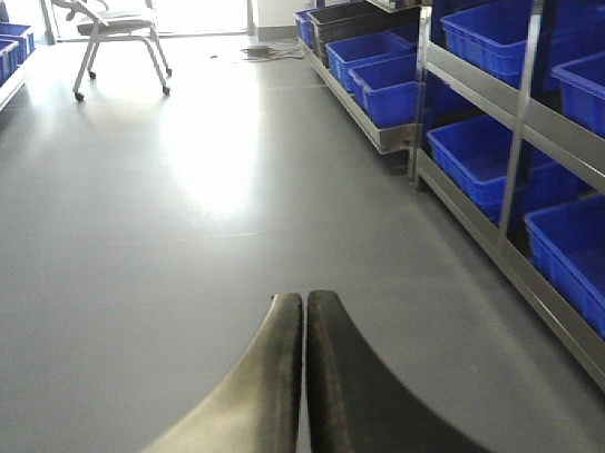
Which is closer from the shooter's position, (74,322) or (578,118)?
(578,118)

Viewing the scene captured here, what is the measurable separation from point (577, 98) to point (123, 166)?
6.304 ft

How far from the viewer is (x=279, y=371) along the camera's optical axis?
85mm

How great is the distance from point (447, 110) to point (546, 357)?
3.381ft

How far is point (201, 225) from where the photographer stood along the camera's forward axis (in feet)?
6.602

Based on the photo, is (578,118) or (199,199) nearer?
(578,118)

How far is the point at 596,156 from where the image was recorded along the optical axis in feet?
3.614

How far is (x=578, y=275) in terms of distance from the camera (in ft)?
4.016

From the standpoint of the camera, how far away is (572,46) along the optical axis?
133.0 cm

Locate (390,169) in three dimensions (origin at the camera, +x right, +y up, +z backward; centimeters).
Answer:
(37.9, 24.5, -236.6)

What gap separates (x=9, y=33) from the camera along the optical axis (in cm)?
328.7

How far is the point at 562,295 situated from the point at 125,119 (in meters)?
2.414

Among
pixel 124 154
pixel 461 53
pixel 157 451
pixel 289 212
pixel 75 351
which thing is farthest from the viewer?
pixel 124 154

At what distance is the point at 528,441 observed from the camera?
118.7cm

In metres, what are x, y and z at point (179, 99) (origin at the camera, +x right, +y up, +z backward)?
(-0.737, 0.763, -3.270)

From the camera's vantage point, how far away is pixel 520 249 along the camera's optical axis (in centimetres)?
151.3

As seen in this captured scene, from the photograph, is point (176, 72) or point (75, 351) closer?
point (75, 351)

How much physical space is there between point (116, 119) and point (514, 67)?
88.22 inches

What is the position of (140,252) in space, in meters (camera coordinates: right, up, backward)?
(-0.547, -0.087, -1.872)

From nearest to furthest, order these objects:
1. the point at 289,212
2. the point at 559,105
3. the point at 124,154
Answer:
the point at 559,105, the point at 289,212, the point at 124,154

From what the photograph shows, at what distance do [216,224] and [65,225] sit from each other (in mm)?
561

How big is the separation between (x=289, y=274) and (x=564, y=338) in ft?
2.588

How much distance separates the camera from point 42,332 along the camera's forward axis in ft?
5.053
